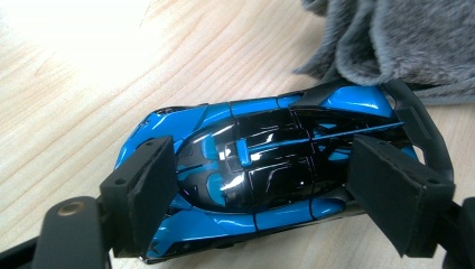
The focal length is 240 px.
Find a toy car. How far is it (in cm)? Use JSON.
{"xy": [262, 148], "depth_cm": 10.1}
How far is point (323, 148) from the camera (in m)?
0.104
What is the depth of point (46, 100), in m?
0.147
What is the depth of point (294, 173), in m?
0.099
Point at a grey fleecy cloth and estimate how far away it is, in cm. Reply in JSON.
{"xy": [404, 39], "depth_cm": 12.2}
